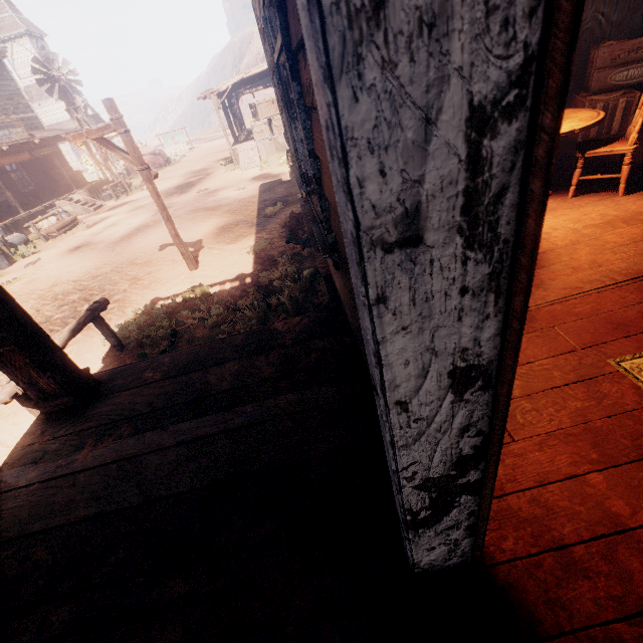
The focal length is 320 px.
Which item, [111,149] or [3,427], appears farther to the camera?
[111,149]

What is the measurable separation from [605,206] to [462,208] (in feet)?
14.6

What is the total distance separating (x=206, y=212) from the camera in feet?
38.6

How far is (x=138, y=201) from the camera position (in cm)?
1703

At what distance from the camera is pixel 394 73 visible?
38 cm

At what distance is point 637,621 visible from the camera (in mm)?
1175

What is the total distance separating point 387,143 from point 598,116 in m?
4.82

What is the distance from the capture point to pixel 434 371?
0.68m

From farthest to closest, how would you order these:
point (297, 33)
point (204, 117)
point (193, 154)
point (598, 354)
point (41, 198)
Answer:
1. point (204, 117)
2. point (193, 154)
3. point (41, 198)
4. point (598, 354)
5. point (297, 33)

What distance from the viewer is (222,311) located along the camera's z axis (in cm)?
551

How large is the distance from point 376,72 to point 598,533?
76.6 inches

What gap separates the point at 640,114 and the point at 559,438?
3.93 m

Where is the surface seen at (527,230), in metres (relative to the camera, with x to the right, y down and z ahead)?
(0.32, -0.14, 0.50)

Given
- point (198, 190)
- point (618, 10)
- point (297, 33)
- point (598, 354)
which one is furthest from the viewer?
point (198, 190)

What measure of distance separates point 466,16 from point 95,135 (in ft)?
26.1

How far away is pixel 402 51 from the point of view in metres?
0.37

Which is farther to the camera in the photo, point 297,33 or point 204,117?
point 204,117

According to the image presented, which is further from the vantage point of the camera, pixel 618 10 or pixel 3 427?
pixel 618 10

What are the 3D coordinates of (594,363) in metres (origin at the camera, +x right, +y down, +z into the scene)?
(1.75, 0.27, 2.06)

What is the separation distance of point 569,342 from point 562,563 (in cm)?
143

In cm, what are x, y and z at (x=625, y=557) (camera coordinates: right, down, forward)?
(124, 96, 132)

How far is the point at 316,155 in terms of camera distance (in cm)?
179

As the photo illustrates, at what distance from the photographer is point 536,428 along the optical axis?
1.81 metres
